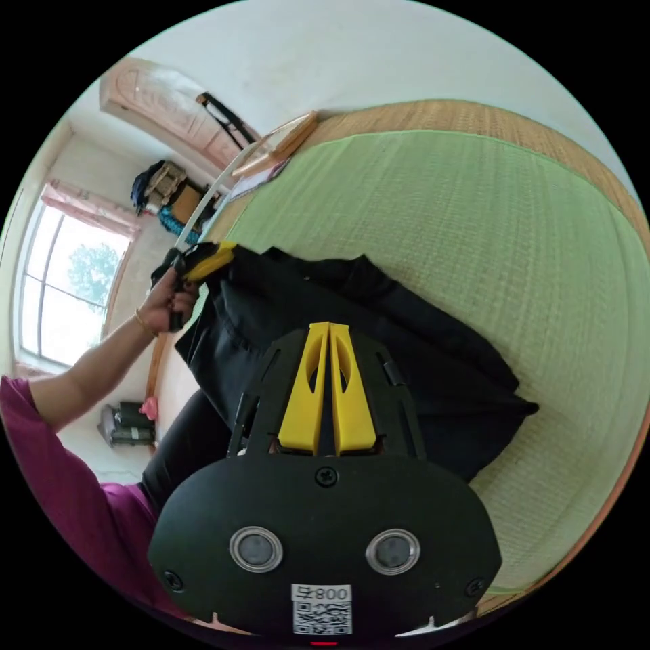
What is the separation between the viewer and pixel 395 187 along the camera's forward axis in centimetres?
33.0

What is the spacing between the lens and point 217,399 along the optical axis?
386 millimetres

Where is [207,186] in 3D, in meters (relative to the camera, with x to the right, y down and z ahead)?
(-1.660, -1.944, 1.818)

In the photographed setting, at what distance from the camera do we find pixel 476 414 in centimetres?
16.9

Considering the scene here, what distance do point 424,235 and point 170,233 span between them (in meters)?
3.806

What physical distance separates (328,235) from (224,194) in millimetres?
2677

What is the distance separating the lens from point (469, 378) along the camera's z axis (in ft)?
0.605

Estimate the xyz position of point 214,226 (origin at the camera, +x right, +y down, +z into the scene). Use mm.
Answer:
(-631, -567, 844)

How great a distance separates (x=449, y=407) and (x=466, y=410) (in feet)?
0.070

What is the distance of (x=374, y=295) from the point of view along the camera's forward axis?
0.911ft

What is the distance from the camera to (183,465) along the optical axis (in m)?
0.325

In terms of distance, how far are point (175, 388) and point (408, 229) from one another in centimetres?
345.0

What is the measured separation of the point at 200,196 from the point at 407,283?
10.184 ft

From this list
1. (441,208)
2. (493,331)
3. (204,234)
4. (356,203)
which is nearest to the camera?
(493,331)

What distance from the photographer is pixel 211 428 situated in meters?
0.392

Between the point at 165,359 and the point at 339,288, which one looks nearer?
the point at 339,288

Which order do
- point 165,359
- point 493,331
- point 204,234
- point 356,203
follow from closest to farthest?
point 493,331 → point 356,203 → point 204,234 → point 165,359

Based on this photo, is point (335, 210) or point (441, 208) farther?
point (335, 210)

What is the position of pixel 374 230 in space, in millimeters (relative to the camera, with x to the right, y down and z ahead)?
(87, -191, 333)

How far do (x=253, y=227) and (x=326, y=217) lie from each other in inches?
12.94

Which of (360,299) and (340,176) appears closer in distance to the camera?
(360,299)

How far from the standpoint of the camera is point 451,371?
19.7cm

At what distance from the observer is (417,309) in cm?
24.1
